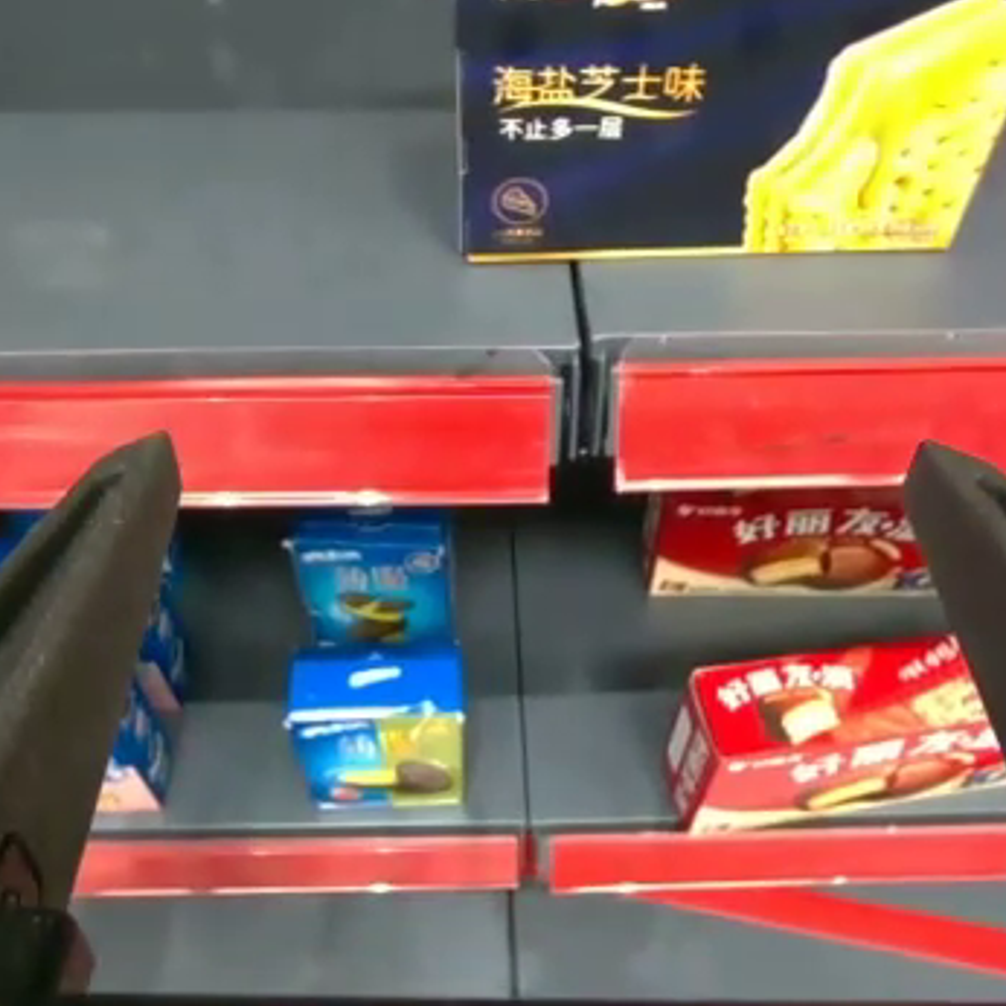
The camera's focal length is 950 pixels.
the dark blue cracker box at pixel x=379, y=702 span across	9 centimeters
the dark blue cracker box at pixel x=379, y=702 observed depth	52 centimeters
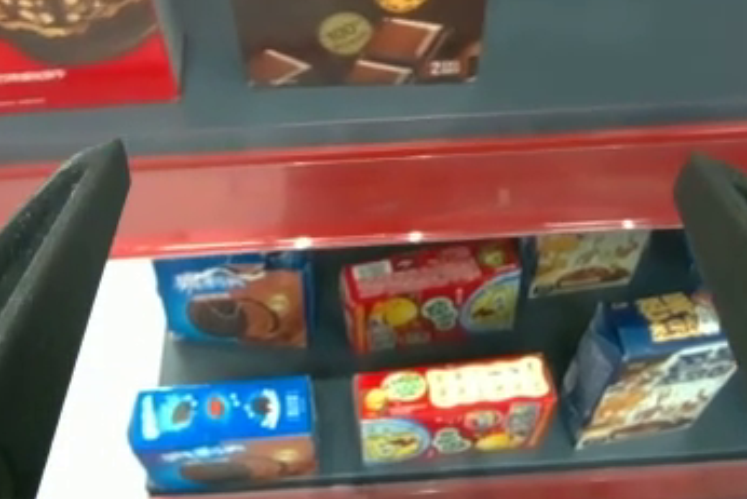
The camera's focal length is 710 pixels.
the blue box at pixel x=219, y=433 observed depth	47 centimeters
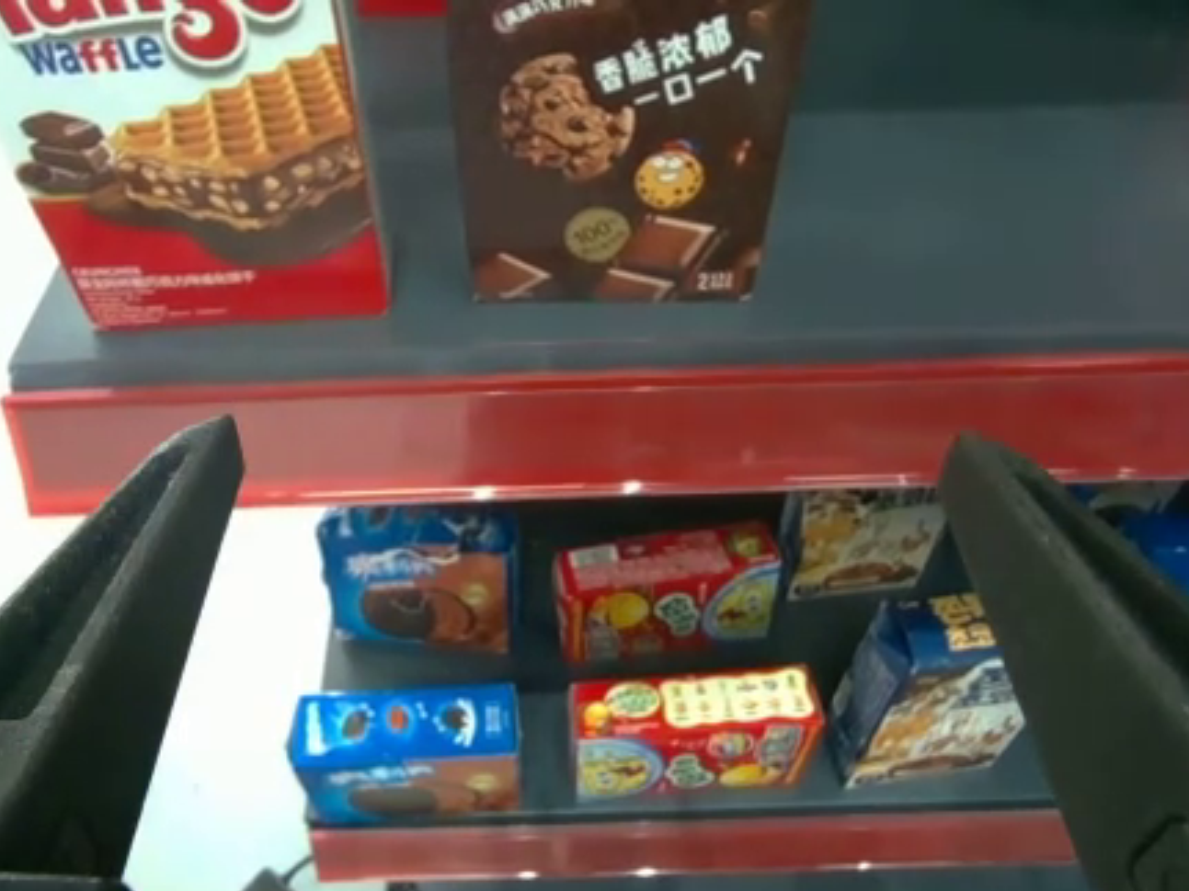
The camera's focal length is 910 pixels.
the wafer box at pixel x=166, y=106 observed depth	21 centimeters
